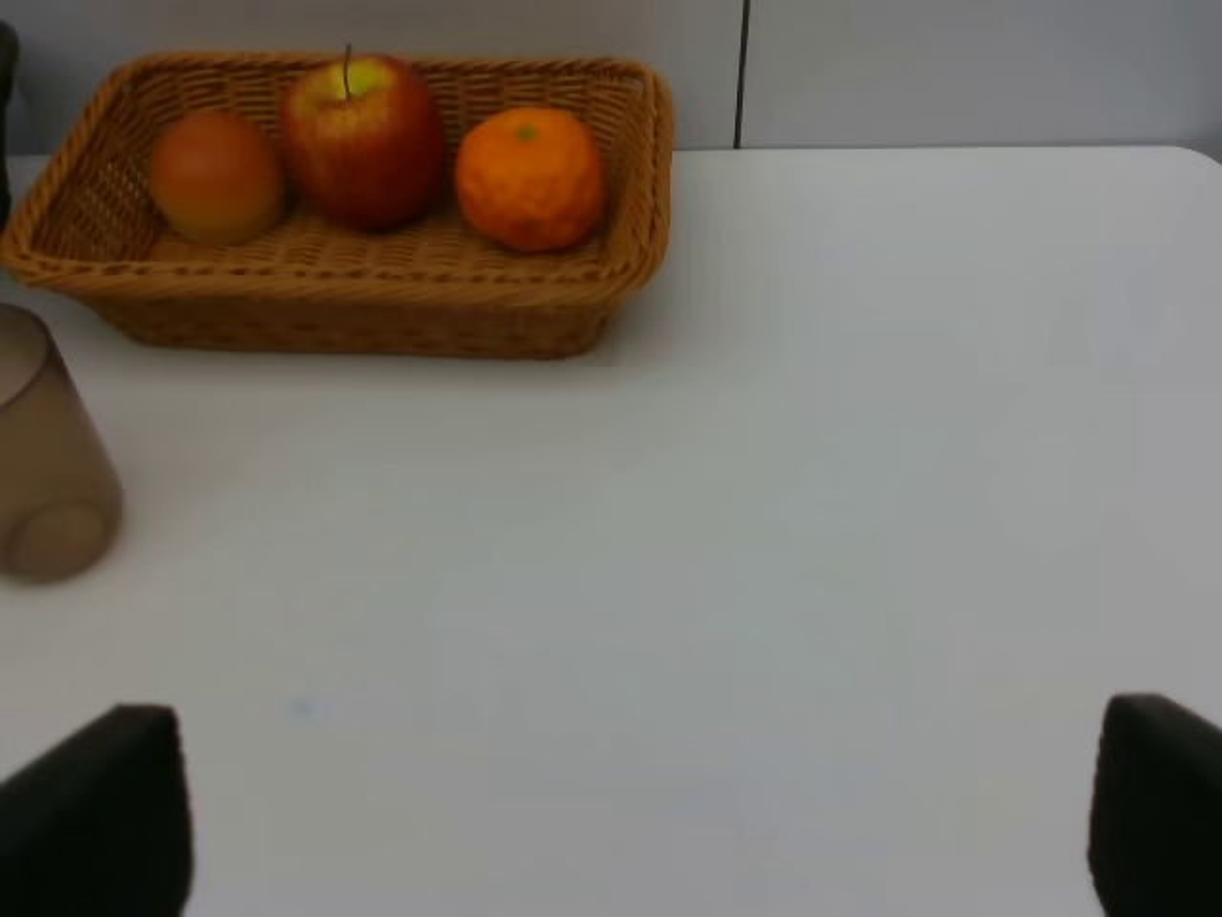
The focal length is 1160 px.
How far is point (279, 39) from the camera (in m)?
0.64
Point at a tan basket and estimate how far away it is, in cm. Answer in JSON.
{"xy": [426, 287], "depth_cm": 50.3}
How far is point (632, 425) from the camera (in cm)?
53.6
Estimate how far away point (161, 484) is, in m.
0.51
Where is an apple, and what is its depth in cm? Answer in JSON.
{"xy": [358, 119], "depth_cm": 56.7}
